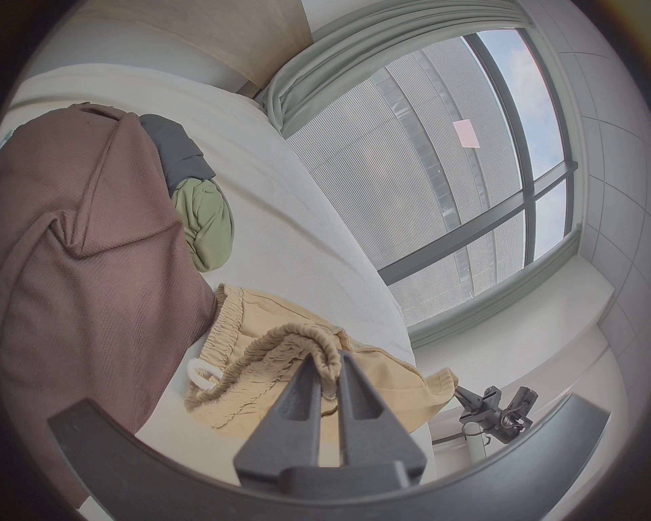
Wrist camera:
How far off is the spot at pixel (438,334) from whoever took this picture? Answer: 1.64 metres.
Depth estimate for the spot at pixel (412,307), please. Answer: 1.62 metres.
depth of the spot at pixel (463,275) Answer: 1.44 metres.
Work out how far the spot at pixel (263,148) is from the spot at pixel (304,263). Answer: 0.46 metres.
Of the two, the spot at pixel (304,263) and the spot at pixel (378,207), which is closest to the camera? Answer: The spot at pixel (304,263).
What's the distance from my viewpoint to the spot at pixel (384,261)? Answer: 1.53 metres.
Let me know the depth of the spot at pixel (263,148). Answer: 0.55 metres.
